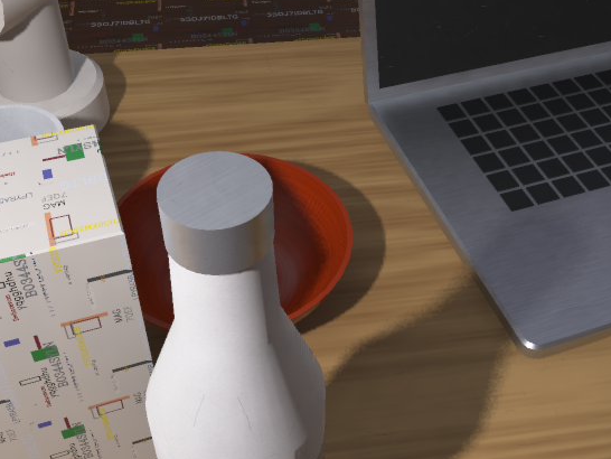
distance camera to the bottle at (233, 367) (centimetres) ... 25.2
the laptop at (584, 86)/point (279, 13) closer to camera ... laptop at (584, 86)
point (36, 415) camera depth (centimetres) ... 34.7
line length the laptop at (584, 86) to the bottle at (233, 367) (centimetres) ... 45.6
